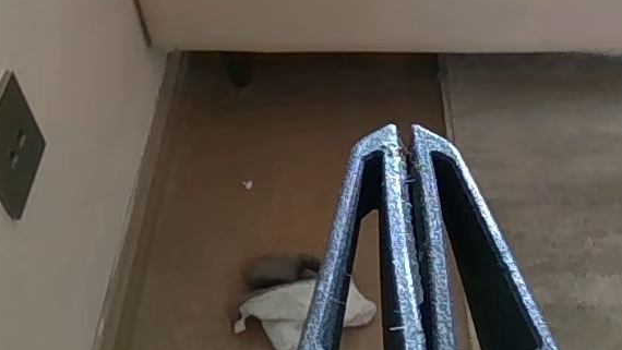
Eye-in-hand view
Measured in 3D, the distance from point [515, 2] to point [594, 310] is 38.8 cm.
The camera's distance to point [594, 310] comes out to 84.2 cm.
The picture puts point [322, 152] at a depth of 102.8 cm.
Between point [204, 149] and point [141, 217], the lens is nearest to point [141, 217].
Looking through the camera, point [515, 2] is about 87.7 cm away.
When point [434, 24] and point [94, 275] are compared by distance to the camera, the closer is point [94, 275].
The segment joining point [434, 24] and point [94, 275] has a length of 50.8 cm.
